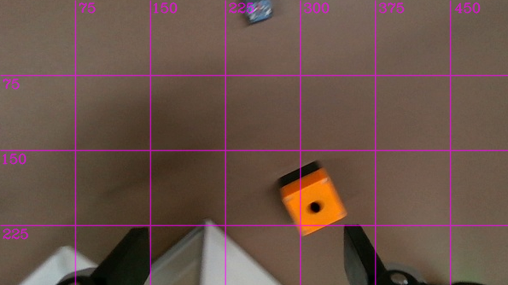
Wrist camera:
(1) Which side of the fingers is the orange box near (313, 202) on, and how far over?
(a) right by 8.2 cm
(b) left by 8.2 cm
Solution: a
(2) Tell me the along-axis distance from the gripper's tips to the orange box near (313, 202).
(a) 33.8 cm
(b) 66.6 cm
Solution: a
